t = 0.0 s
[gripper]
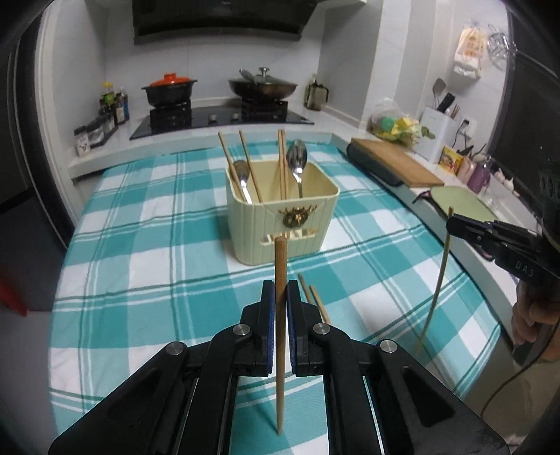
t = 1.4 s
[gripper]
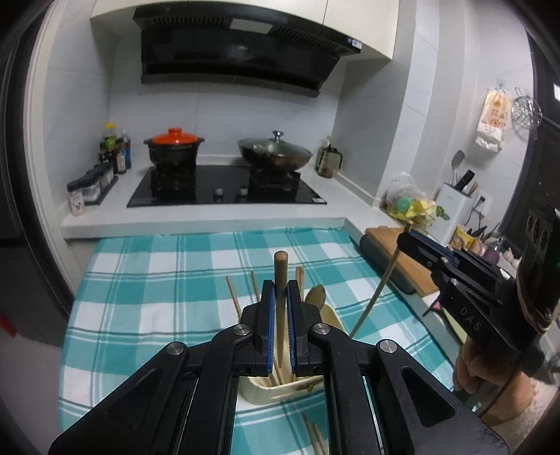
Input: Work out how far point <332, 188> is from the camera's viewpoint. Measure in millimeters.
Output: 1051 mm
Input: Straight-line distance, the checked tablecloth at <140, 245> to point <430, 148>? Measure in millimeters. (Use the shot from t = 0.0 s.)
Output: 1115 mm
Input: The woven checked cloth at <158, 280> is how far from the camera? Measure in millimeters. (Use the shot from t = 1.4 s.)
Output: 456 mm
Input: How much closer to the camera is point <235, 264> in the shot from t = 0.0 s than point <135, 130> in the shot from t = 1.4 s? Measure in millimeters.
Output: 475 mm
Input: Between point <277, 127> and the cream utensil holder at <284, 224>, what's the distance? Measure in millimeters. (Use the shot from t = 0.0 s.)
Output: 591 mm
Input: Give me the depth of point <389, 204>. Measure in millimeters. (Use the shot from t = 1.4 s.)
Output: 886 mm
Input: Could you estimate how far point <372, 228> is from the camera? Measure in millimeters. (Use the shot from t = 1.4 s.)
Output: 703 mm
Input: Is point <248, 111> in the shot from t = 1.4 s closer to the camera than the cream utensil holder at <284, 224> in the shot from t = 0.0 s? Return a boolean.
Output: false
